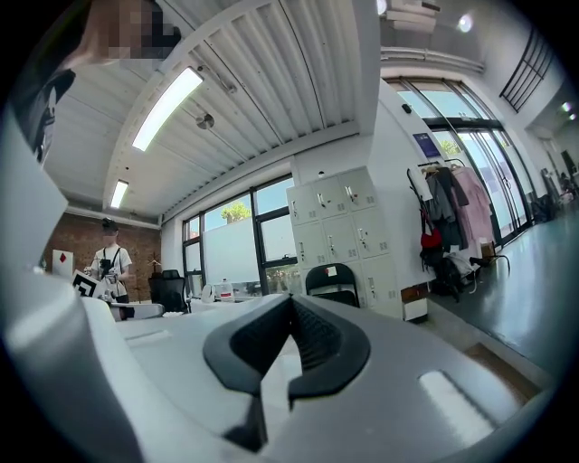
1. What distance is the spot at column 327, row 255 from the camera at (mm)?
Approx. 1228 mm
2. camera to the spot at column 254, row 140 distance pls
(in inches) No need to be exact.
Approx. 73 in
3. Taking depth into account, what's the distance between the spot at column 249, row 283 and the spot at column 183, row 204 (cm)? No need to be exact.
Approx. 255 cm
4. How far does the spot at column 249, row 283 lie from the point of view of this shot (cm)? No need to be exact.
Approx. 231 cm
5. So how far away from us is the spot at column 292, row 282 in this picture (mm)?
Approx. 2081 mm
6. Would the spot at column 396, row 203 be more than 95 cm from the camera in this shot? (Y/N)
Y
